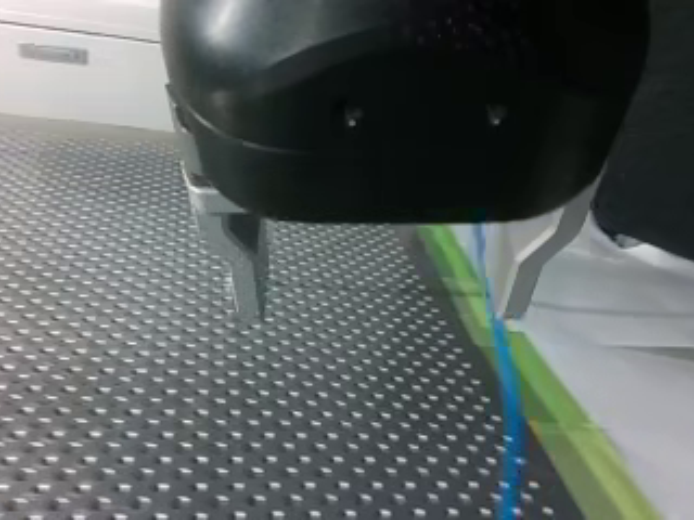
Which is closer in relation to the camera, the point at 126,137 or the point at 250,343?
the point at 250,343

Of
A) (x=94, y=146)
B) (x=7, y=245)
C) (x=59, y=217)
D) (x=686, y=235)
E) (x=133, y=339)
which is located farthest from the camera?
(x=686, y=235)

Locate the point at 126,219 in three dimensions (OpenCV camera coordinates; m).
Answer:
(-0.209, -0.038, 0.623)

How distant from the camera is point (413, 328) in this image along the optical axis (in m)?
0.55

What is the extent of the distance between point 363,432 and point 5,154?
528mm

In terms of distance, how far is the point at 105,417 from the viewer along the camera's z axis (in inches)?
15.31

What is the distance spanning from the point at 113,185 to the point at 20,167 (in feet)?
0.32

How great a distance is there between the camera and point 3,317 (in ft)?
1.49

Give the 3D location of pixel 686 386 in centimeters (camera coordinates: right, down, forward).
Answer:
(27.9, 10.5, 55.0)

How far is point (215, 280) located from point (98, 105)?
0.85 meters

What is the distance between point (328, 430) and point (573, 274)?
0.42 meters

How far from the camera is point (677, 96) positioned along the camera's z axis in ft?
2.74

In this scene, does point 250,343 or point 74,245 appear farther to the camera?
point 74,245

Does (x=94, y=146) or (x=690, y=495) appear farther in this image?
(x=94, y=146)

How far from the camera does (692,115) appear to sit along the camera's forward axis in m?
0.83

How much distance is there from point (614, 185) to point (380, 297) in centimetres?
47.9

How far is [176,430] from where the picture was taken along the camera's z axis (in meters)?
0.39

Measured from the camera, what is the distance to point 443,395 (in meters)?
0.47

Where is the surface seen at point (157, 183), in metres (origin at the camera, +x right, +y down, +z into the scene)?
(-0.206, -0.084, 0.715)

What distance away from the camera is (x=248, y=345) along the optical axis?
47.9 centimetres

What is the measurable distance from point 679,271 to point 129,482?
0.71 m

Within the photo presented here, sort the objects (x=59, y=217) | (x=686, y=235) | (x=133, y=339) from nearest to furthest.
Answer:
(x=133, y=339) < (x=59, y=217) < (x=686, y=235)

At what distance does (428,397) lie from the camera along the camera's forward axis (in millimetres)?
467
